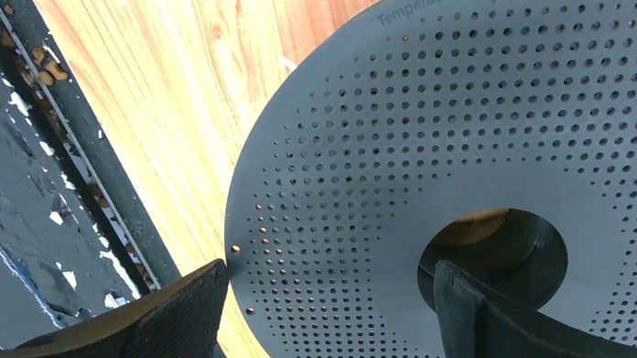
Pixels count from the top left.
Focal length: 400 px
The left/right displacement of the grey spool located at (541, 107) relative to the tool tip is 6 cm right.
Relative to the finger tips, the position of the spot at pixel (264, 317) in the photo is lower.
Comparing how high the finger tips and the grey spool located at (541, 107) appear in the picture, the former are lower.
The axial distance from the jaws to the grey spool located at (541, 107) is 2 cm.
